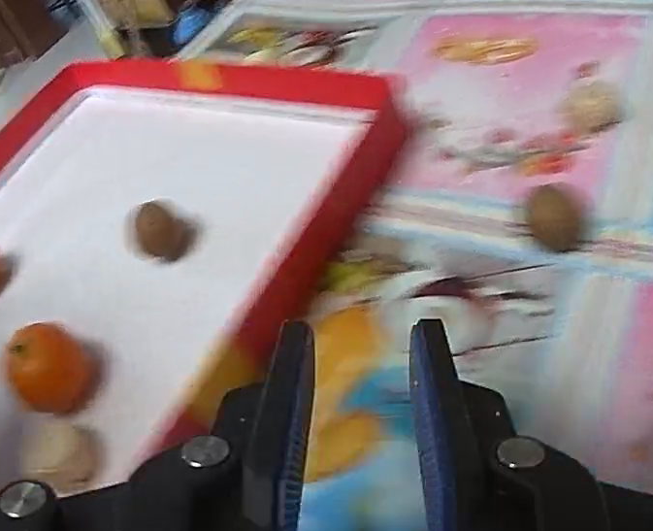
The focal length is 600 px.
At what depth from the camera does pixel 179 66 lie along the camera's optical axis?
0.310 metres

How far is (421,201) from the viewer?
0.749 ft

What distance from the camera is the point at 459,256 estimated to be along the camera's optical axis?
0.205 meters

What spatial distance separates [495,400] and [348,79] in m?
0.182

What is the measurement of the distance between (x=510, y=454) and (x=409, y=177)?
17.4 cm

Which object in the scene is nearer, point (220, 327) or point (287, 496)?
point (287, 496)

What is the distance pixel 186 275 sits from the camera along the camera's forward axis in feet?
0.794

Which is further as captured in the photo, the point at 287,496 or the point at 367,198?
the point at 367,198

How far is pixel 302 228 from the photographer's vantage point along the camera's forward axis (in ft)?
0.655

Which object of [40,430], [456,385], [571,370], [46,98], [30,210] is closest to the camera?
[456,385]

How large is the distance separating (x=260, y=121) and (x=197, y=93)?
5.1cm

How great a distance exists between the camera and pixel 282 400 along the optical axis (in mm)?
96

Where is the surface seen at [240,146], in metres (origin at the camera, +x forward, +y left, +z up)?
(0.284, 0.042, 0.057)

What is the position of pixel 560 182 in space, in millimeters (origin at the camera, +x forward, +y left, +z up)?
(207, -86, 29)

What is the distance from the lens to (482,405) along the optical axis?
0.095m

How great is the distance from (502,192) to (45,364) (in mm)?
181

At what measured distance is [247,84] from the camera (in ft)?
0.944

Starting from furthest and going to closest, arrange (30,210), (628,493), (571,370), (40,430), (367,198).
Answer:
(30,210), (367,198), (40,430), (571,370), (628,493)

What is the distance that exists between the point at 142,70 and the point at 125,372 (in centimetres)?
19.6

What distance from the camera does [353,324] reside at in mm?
204

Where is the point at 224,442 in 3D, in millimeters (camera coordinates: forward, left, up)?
(84, 15, -26)

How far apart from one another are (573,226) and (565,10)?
15.4 cm

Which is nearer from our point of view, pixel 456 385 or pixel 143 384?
pixel 456 385
